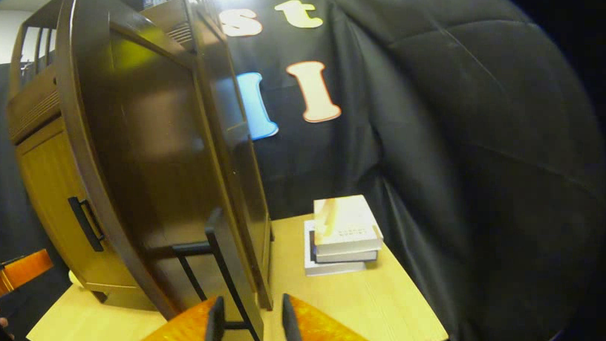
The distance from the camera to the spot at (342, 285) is 20 inches.
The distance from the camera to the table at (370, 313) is 16 inches.
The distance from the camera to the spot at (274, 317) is 17 inches.
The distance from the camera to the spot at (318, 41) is 36 inches.
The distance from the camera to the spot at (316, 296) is 18 inches.
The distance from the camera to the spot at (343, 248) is 20 inches.
